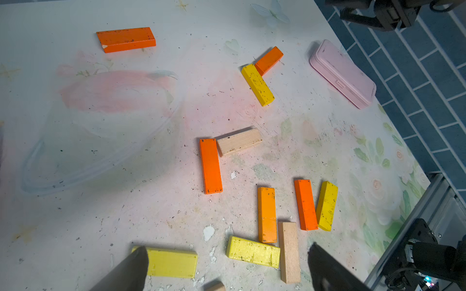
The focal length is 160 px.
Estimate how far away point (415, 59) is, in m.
0.459
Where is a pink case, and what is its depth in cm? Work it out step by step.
Pixel: (330, 63)
Edge pixels: (317, 50), (372, 99)
Size in pixels = sqrt((372 - 317)**2 + (99 - 50)**2) = 74 px
Real size ~ 19.3 cm
Distance from the camera = focal length * real size / size in pixels = 160 * 19.3 / 74 = 41.7 cm
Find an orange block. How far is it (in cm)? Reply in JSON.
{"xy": [123, 39], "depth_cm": 28.6}
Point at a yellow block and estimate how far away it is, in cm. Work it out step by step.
Pixel: (251, 75)
Edge pixels: (246, 66), (269, 103)
Size in pixels = sqrt((269 - 246)**2 + (103 - 66)**2) = 44 px
Real size ~ 9.2 cm
Distance from the camera = focal length * real size / size in pixels = 160 * 9.2 / 44 = 33.5 cm
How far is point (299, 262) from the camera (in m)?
0.295
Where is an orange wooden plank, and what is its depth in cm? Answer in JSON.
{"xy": [304, 199], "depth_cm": 31.5}
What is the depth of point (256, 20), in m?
0.415
